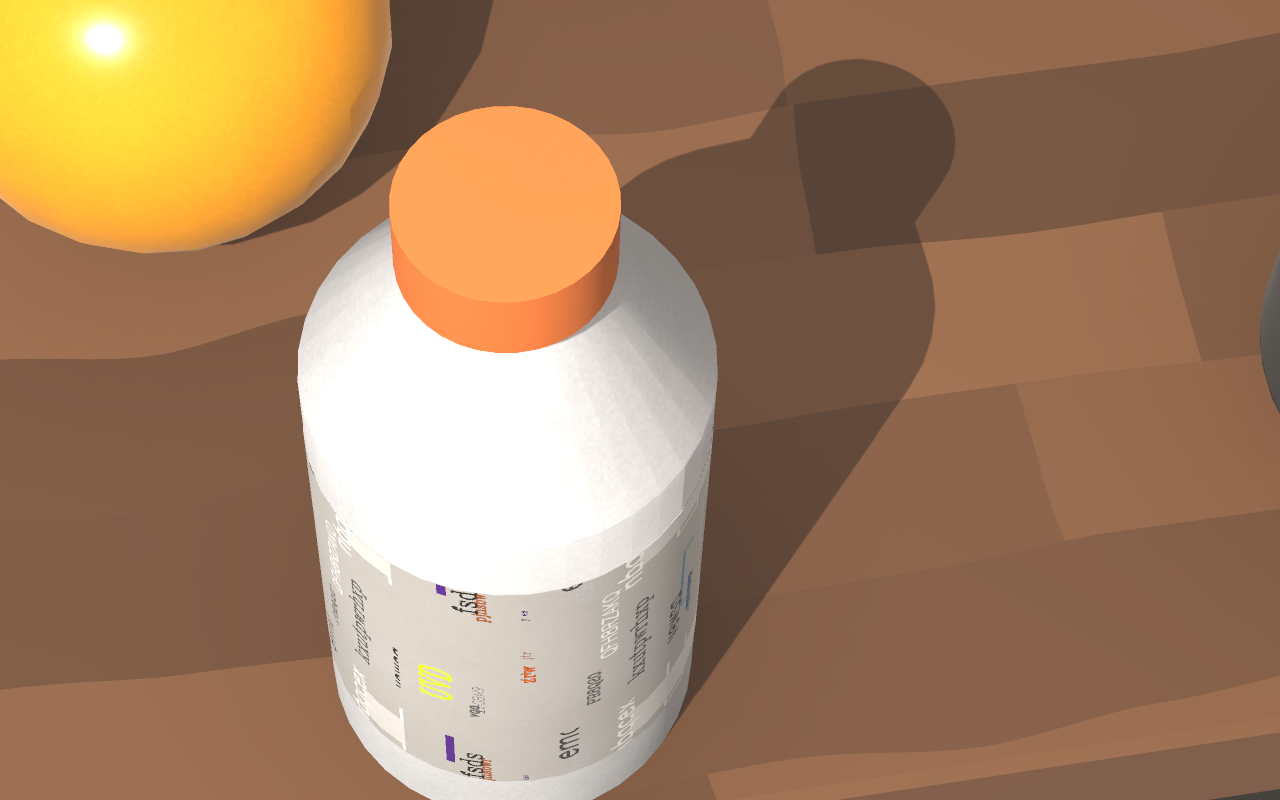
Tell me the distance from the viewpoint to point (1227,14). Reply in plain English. The z-distance from the camera to point (1227,14) is 0.630 m.
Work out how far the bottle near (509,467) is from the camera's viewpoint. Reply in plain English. The bottle near (509,467) has a depth from the camera of 0.460 m.
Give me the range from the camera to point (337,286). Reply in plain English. Measured from the camera, point (337,286) is 0.478 m away.
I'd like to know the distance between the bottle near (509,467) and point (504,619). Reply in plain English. The Euclidean distance from the bottle near (509,467) to point (504,619) measures 0.034 m.
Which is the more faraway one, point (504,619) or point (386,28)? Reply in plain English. As for point (504,619) and point (386,28), the farther away is point (386,28).
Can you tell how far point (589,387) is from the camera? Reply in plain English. From the look of it, point (589,387) is 0.458 m from the camera.
